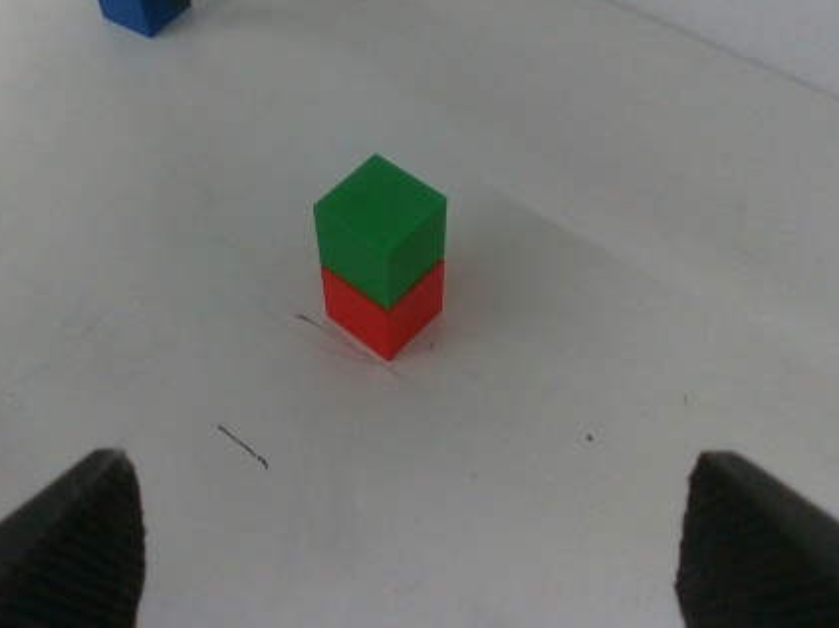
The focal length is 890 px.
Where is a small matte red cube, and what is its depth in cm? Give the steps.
Location: (387, 329)
Edges: (330, 315), (439, 309)
Size in the image = sqrt((439 - 330)^2 + (315 - 309)^2) = 109 px
Actual size ≈ 6.4 cm
Distance from the camera = focal length * actual size / size in the image = 890 * 6.4 / 109 = 52.3 cm
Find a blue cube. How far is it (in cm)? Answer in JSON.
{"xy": [135, 0], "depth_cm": 68.9}
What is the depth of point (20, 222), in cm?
60.6
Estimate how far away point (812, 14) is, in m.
0.621
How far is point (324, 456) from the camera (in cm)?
48.9
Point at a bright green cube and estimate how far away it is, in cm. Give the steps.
Location: (381, 210)
Edges: (329, 192), (433, 265)
Size in the image = sqrt((433 - 329)^2 + (265 - 192)^2) = 127 px
Actual size ≈ 7.0 cm
Distance from the camera = focal length * actual size / size in the image = 890 * 7.0 / 127 = 49.1 cm
